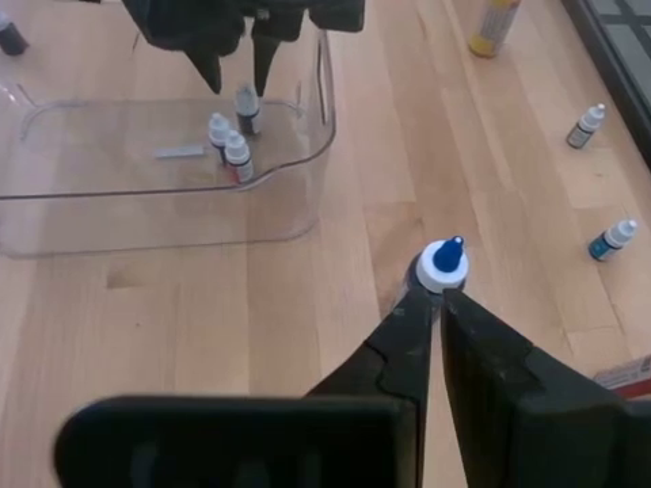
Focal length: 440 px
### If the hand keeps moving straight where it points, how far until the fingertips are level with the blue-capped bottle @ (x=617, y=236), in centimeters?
Estimated 22.8 cm.

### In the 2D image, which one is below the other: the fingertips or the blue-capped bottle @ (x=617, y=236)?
The fingertips appear below the blue-capped bottle @ (x=617, y=236) in the 2D image.

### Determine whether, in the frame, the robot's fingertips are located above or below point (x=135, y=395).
In the frame, the robot's fingertips are above point (x=135, y=395).

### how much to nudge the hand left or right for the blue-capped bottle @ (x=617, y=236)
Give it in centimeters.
Something like 16.5 cm to the right.

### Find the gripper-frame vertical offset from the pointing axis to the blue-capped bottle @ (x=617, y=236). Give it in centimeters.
The gripper should go 5.9 cm down.

